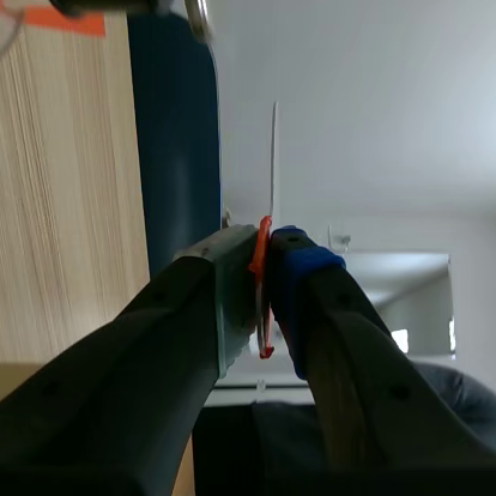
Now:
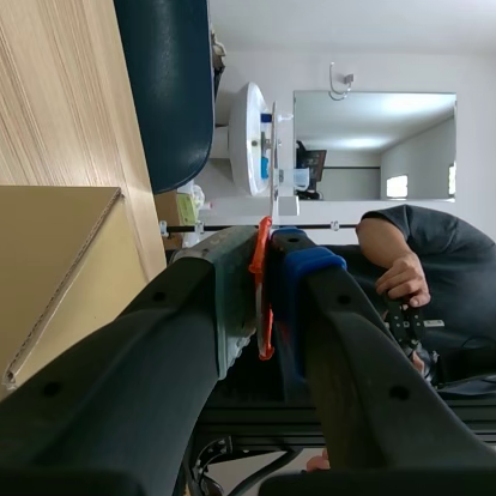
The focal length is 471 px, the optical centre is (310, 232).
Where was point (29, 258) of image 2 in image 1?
hidden
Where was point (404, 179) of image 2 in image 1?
[404, 333]
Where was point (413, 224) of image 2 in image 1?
hidden
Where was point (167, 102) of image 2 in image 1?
hidden
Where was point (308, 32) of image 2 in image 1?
[309, 198]
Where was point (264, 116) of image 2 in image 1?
hidden
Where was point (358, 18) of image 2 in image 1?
[355, 186]
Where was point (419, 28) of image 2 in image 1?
[411, 194]
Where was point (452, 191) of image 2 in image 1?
[453, 346]
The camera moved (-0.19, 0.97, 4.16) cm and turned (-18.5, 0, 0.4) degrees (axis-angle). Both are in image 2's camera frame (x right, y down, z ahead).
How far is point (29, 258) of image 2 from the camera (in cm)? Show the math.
Same point in image 1: hidden, so can't triangulate
Estimated depth ~ 15.8 cm
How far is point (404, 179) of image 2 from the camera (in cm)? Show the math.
Same point in image 1: (404, 333)
Lens distortion: small
With the camera's turn undone = (404, 333) rotated by (18.5, 0, -0.4) degrees = (403, 179)
Disparity in x = 403 - 404 = -1 px, too small to triangulate
Estimated depth ~ 311.1 cm
